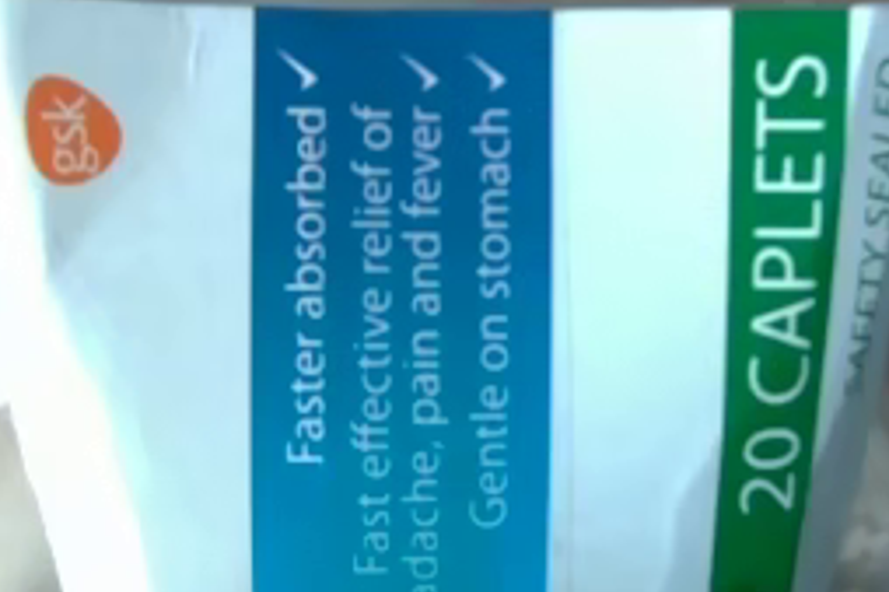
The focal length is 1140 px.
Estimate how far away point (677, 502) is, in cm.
6.4
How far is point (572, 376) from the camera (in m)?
0.063
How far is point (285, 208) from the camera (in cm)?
6.1
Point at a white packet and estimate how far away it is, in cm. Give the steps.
Pixel: (442, 246)
Opposite edges: (36, 485), (855, 480)
Span in pixels = sqrt((855 - 36)^2 + (485 - 480)^2) = 819 px
Physical span: about 4.7 cm
Depth = focal length * physical span / span in pixels = 1140 * 4.7 / 819 = 6.5 cm
